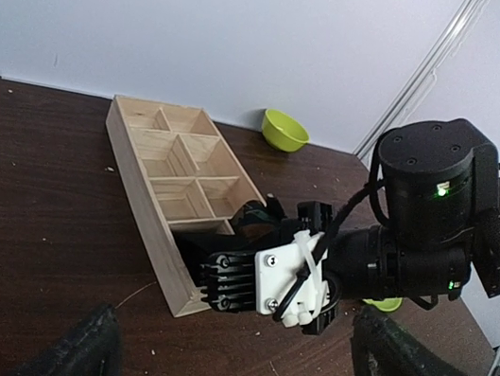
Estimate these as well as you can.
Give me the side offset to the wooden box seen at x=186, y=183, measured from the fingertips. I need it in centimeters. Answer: 6.4 cm left
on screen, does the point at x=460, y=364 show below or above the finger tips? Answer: below
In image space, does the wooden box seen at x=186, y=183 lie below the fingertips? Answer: no
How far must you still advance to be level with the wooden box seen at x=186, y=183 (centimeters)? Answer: 28.9 cm
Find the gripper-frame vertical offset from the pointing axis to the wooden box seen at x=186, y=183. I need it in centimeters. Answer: 10.5 cm down
